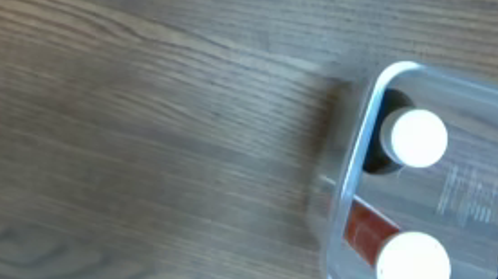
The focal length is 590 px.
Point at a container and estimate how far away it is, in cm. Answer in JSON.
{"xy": [497, 182], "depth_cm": 41.4}
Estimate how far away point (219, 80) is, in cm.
40.5
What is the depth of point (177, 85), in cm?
40.4
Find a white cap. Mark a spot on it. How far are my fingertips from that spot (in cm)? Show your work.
Where the fingertips would meet: at (207, 264), depth ≈ 9.5 cm
White cap: at (414, 263), depth ≈ 26.5 cm
Forward = object depth − fingertip depth = 26.5 − 9.5 = 17.0 cm
Right of the fingertips ≈ 9.2 cm
Down from the fingertips ≈ 6.0 cm
Distance = √(forward² + right² + down²) = √(17.0² + 9.2² + 6.0²) = 20.2 cm
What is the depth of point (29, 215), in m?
0.393
